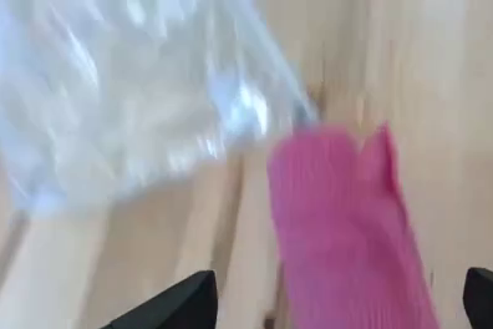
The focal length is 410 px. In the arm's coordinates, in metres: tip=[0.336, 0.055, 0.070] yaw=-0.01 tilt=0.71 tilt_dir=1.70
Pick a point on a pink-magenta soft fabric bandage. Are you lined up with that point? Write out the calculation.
Pink-magenta soft fabric bandage: at (357, 288)
Where the gripper would land if it went straight down: (346, 311)
Offset right in the image ≈ 0.005 m
Offset up in the image ≈ 0.008 m
Image right, in the arm's axes = (cos(yaw), sin(yaw)) = (cos(-0.01), sin(-0.01)) = (1.000, -0.010)
Image up, in the arm's axes = (-sin(yaw), cos(yaw)) = (0.010, 1.000)
Move = offset right × image right + offset up × image up = 0.005 × (1.000, -0.010) + 0.008 × (0.010, 1.000) = (0.005, 0.008) m
New position = tip + move = (0.336, 0.055) + (0.005, 0.008) = (0.341, 0.063) m
Length of the move = √(0.005² + 0.008²) = 0.009 m
Lined up (within 0.02 m)? 0.009 < 0.02, so yes
